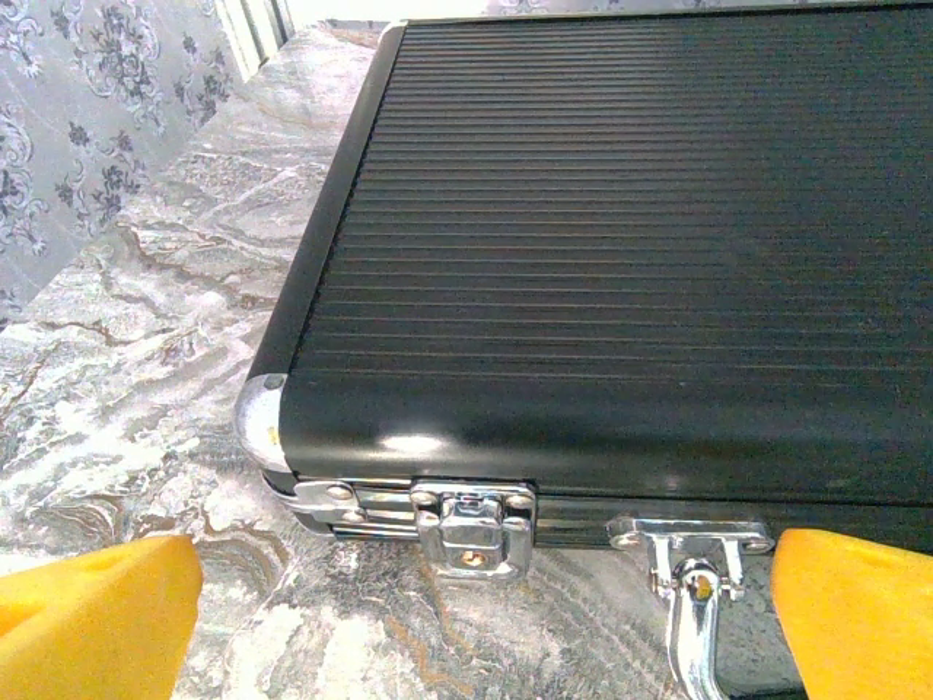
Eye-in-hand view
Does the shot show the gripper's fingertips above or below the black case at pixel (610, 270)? Below.
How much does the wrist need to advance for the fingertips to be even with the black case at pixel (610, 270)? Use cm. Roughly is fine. 6 cm.
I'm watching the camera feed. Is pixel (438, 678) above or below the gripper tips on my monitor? Below.
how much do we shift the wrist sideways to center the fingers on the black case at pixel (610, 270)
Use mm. Right by 30 mm.
